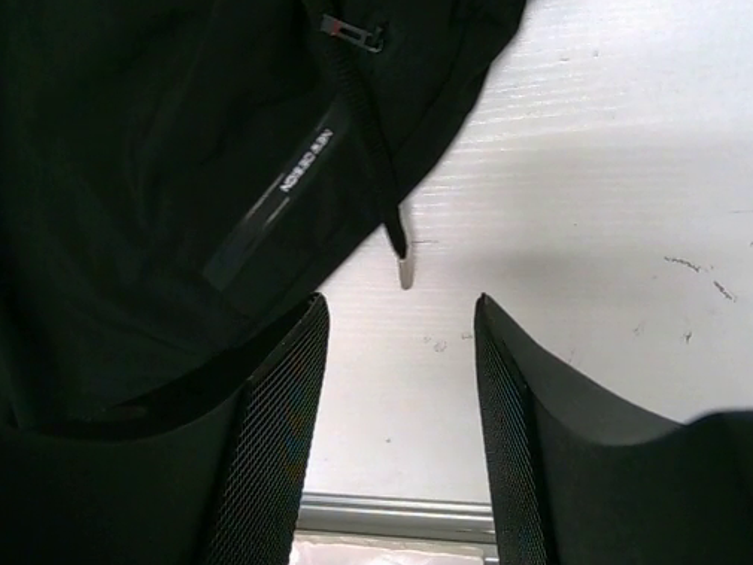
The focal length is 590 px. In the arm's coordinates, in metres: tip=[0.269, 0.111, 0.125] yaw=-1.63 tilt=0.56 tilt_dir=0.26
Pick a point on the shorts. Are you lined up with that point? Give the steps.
Shorts: pixel (140, 99)
Spot straight below the gripper: (461, 188)
Error right in the picture ≈ -0.139 m
Error up in the picture ≈ 0.037 m
Picture right, in the arm's axes = (cos(yaw), sin(yaw)) = (cos(-1.63), sin(-1.63)) = (-0.059, -0.998)
Picture up, in the arm's axes = (-sin(yaw), cos(yaw)) = (0.998, -0.059)
Move = error right · picture right + error up · picture up = -0.139 · (-0.059, -0.998) + 0.037 · (0.998, -0.059) = (0.045, 0.137) m
Goal = tip + move = (0.269, 0.111) + (0.045, 0.137) = (0.314, 0.248) m
Distance to move = √(0.045² + 0.137²) = 0.144 m
Lined up (within 0.02 m)? 0.144 ≥ 0.02, so no
